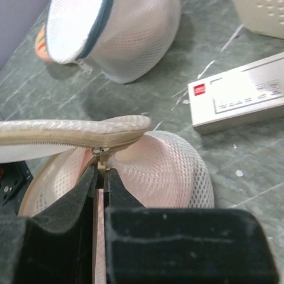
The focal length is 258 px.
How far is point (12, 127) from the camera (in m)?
0.15
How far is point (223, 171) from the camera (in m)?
0.28
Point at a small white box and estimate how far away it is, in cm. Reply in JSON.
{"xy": [251, 89], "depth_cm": 25.3}
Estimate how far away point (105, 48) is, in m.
0.32
